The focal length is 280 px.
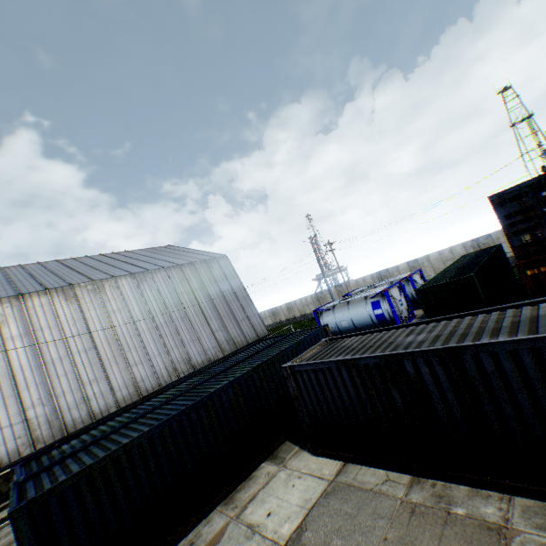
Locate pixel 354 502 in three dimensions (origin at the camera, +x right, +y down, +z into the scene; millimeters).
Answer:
(1929, 5475, 6600)

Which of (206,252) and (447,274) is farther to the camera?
(206,252)

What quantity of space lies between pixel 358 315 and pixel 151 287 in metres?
17.3

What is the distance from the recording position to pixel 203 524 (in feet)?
25.4

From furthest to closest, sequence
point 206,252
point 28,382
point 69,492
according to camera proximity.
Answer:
point 206,252 → point 28,382 → point 69,492

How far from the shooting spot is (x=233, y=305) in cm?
2784

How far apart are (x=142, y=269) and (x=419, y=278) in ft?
80.6

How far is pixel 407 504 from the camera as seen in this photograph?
6040mm

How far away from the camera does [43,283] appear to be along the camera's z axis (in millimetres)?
21057

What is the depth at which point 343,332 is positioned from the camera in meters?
23.0

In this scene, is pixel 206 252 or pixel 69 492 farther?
pixel 206 252

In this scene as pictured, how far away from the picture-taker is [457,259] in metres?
21.5

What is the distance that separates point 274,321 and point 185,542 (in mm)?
45423

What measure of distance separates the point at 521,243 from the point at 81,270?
30.5 meters

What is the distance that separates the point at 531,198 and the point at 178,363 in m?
22.9

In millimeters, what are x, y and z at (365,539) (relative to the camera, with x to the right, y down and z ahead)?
(1872, 5403, 5608)

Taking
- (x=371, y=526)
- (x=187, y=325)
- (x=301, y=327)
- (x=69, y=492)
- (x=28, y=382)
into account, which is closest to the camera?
(x=371, y=526)

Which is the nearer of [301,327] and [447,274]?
[447,274]

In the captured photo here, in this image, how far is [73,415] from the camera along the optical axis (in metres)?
16.8

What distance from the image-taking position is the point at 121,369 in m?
19.5

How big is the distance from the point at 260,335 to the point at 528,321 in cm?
2349

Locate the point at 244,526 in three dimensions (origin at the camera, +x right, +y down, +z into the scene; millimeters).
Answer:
(-751, 6547, 7123)

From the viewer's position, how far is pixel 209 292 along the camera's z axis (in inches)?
1067
